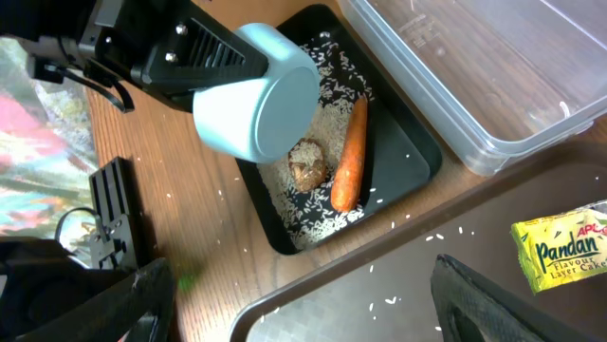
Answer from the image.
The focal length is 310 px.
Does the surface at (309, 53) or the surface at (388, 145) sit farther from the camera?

the surface at (309, 53)

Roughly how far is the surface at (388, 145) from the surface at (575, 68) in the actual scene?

17.2 centimeters

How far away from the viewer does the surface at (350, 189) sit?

31.0 centimeters

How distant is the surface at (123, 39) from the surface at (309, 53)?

26.4 centimeters

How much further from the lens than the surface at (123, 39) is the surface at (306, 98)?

6.7 centimeters

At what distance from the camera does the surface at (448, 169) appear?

30.7 centimeters

